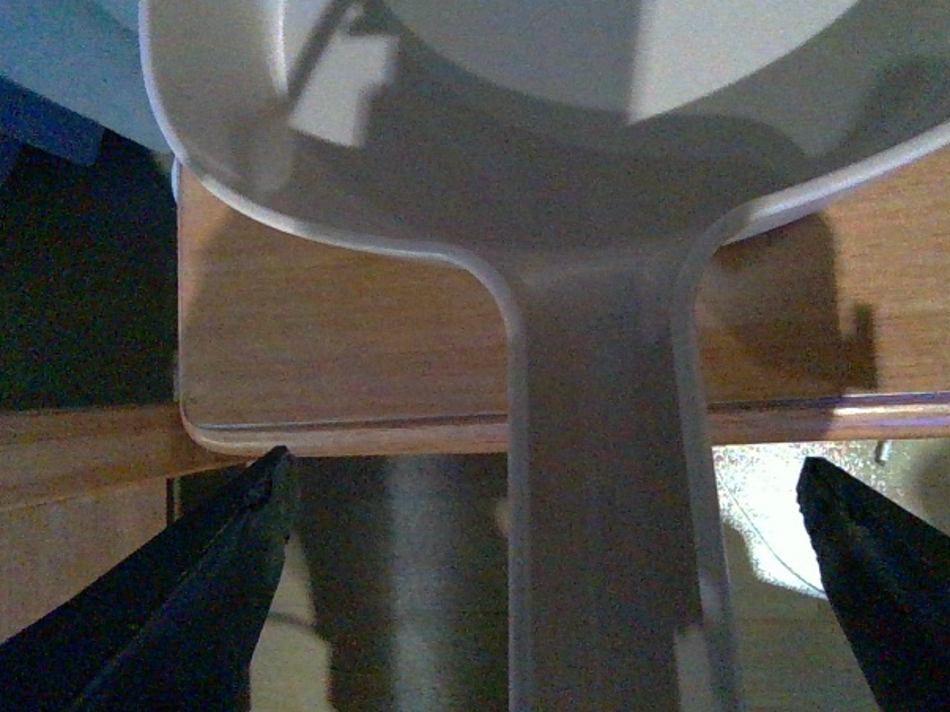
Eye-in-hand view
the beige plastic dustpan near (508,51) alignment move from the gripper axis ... 0.4 cm left, 5.2 cm up
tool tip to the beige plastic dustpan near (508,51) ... 13.4 cm
